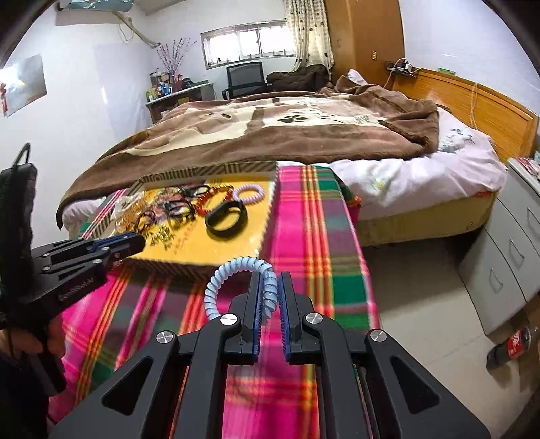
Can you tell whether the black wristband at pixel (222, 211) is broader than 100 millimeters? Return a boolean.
False
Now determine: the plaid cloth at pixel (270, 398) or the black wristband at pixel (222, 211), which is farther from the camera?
The black wristband.
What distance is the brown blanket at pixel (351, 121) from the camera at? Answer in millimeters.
826 millimeters.
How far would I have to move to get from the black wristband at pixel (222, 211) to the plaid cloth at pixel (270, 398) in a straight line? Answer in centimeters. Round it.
25 centimeters.
